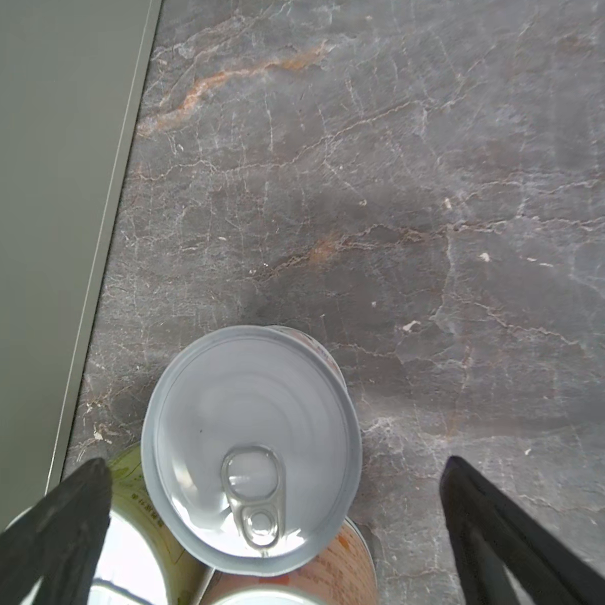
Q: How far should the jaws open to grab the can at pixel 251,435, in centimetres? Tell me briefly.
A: It measures about 7.5 centimetres.
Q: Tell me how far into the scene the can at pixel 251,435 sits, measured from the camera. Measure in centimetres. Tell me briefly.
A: 11.6 centimetres.
